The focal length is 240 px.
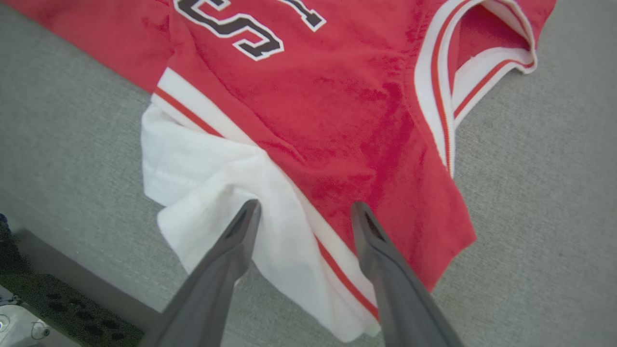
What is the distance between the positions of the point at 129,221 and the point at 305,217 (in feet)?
0.321

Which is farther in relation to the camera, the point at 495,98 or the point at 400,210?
the point at 495,98

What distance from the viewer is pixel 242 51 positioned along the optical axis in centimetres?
13.4

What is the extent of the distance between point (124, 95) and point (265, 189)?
0.106 meters

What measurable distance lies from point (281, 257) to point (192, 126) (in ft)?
0.263

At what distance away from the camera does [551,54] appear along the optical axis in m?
0.165

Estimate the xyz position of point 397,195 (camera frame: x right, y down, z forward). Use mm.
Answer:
(45, 2, 117)

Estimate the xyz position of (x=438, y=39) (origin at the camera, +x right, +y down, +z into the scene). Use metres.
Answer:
(0.072, -0.084, 0.127)

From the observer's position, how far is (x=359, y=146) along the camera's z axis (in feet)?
0.415

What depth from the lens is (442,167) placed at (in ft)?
0.368

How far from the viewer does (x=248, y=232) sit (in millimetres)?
87

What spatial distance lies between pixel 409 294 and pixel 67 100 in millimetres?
204

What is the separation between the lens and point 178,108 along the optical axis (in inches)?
4.72

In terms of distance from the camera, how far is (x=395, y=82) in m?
0.129

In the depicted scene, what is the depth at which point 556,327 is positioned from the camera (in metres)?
0.117

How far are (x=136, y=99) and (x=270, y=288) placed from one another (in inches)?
5.19

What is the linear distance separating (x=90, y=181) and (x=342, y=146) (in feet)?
0.467

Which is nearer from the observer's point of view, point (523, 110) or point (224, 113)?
point (224, 113)

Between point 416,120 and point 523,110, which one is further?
point 523,110

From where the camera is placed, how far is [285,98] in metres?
0.130

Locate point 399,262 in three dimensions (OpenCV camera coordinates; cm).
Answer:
(2.8, 2.2, 7.3)
